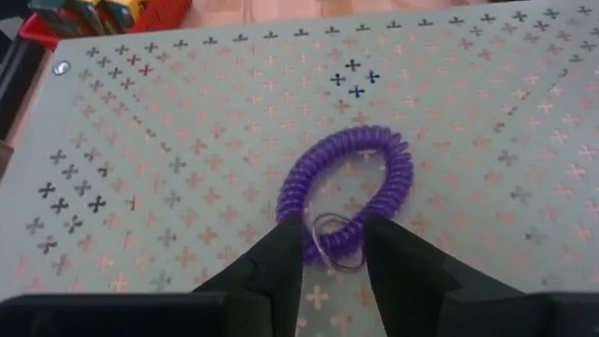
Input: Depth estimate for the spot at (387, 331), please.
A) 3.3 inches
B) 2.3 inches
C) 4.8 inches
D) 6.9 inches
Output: A) 3.3 inches
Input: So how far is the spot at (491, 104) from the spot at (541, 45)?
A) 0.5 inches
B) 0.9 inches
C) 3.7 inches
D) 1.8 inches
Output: D) 1.8 inches
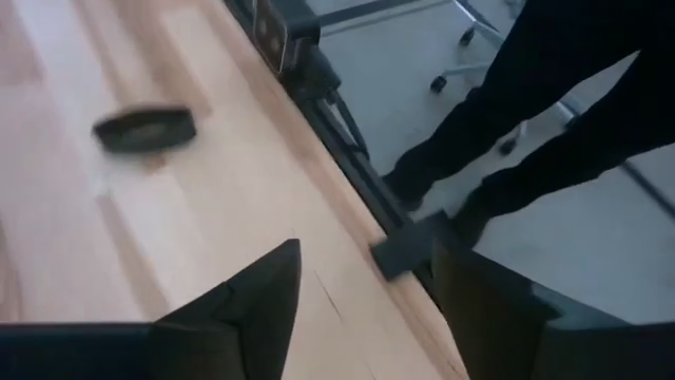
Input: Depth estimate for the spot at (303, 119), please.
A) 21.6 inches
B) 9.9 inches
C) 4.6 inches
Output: B) 9.9 inches
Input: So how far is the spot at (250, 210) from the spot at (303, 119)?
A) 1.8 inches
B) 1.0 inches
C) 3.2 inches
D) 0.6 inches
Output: C) 3.2 inches
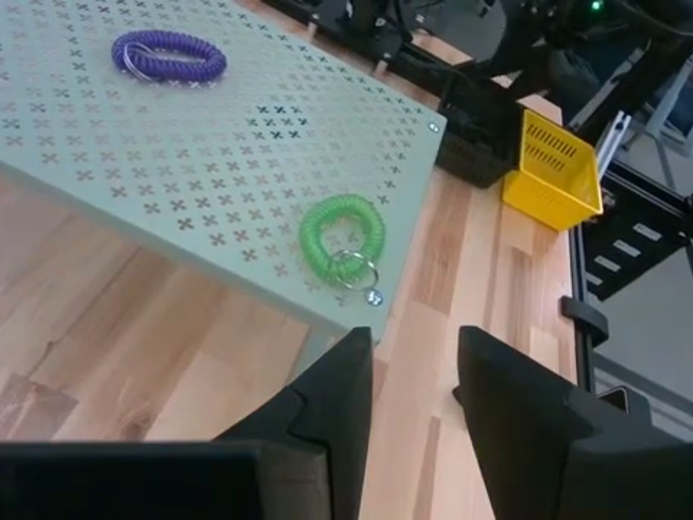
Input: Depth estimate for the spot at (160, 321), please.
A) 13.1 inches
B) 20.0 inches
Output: A) 13.1 inches
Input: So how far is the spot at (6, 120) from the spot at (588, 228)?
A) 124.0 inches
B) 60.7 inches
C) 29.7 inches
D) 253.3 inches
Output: C) 29.7 inches
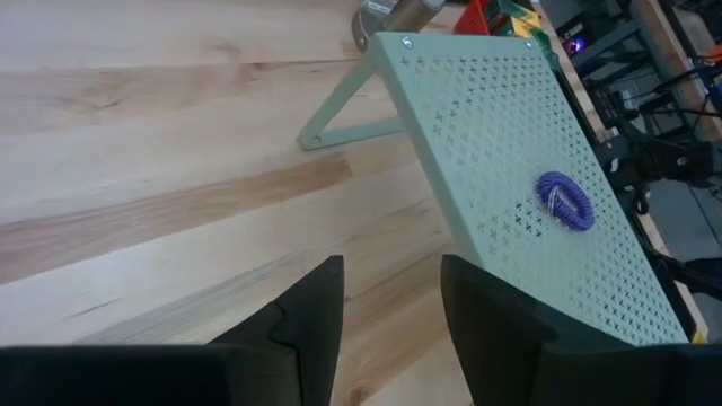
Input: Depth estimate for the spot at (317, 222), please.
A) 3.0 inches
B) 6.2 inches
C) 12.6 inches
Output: C) 12.6 inches
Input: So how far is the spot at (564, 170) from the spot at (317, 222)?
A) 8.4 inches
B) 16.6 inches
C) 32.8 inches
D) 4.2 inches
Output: A) 8.4 inches
